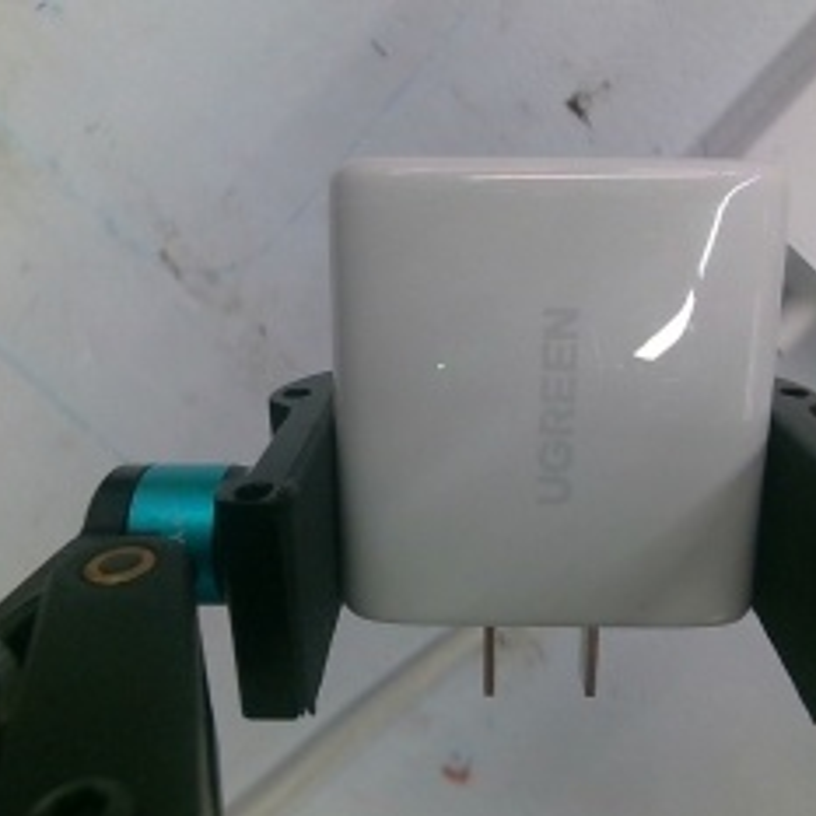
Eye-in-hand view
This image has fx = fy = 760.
the white UGREEN charger at (558, 285) grasp width (centimetres) ... 5
